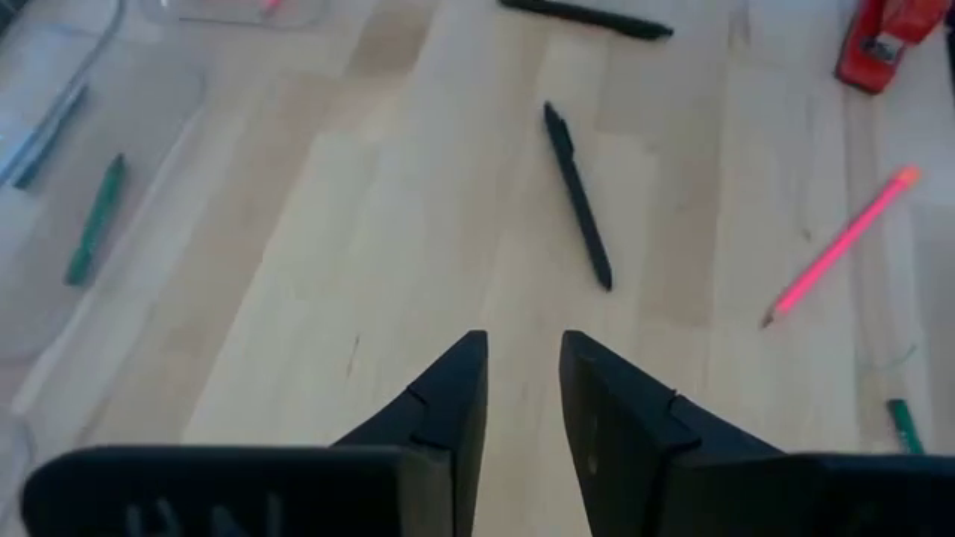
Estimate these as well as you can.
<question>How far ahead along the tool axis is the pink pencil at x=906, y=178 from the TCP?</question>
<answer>Approximately 259 millimeters</answer>
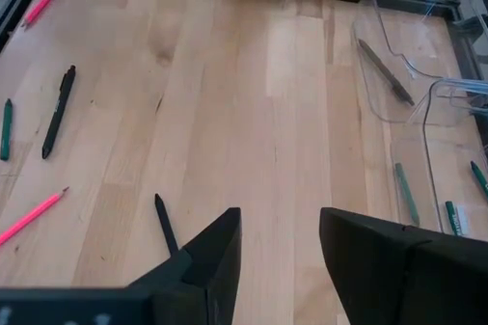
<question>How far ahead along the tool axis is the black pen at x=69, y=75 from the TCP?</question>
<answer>Approximately 353 millimeters</answer>
